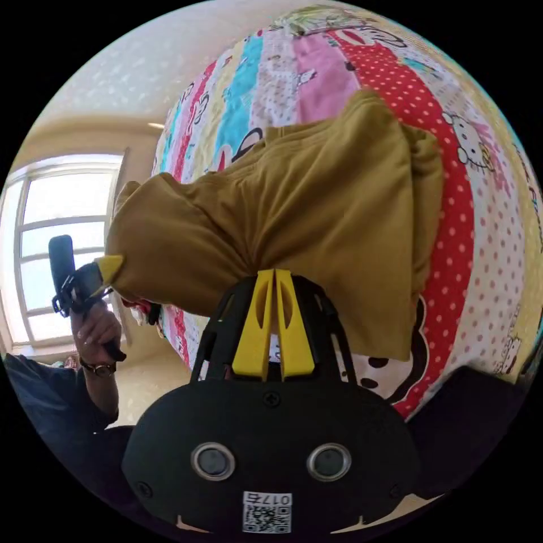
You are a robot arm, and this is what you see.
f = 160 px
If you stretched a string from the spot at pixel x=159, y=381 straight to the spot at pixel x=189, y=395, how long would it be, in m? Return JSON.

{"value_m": 1.916}

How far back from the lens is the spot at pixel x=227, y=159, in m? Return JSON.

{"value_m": 0.288}

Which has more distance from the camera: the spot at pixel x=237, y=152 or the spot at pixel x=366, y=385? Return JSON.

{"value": "spot at pixel x=237, y=152"}

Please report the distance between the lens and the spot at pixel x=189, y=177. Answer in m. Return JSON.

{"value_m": 0.404}

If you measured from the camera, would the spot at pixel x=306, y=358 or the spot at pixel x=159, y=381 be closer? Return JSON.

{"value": "spot at pixel x=306, y=358"}

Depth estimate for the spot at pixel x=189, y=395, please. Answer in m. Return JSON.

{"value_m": 0.043}

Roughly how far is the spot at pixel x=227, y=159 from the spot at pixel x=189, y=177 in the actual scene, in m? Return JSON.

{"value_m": 0.206}

